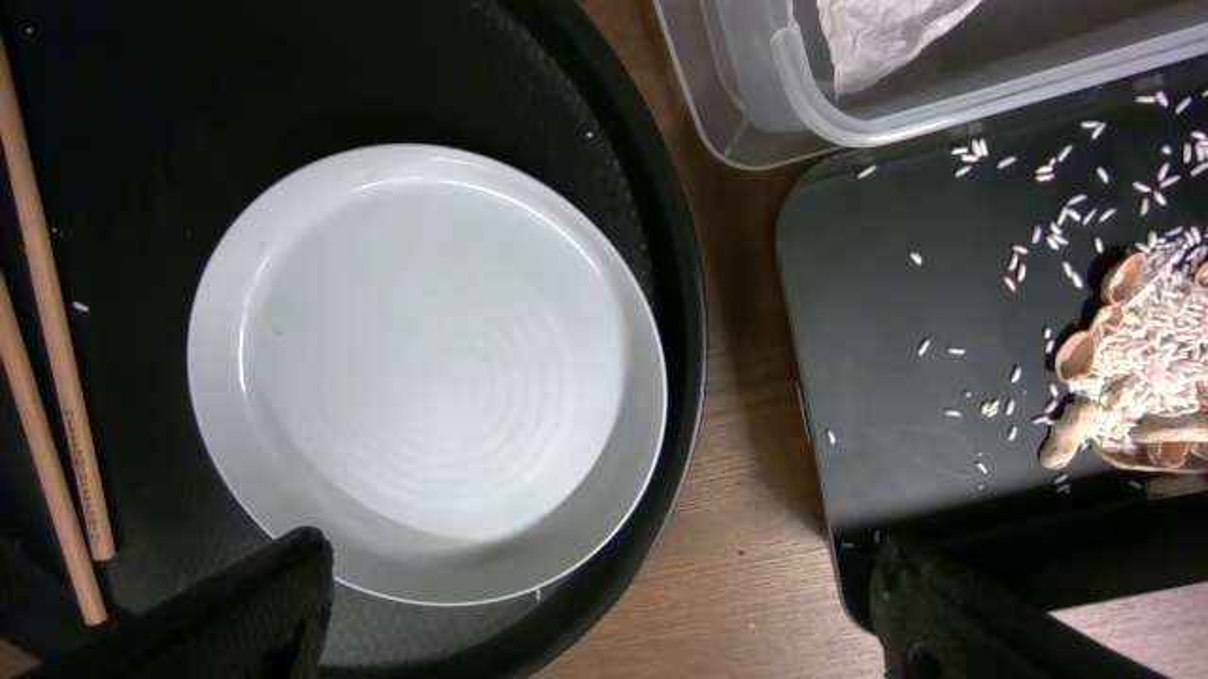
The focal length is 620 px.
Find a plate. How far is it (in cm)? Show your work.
Position in the image: (429, 376)
Opposite edges: (225, 238), (631, 509)
Size in the image = sqrt((631 - 225)^2 + (509 - 238)^2) = 488 px
Real size: about 18.5 cm
Depth = focal length * real size / size in the image = 620 * 18.5 / 488 = 23.5 cm
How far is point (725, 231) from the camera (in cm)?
24.1
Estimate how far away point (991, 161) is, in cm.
22.9
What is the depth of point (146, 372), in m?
0.260
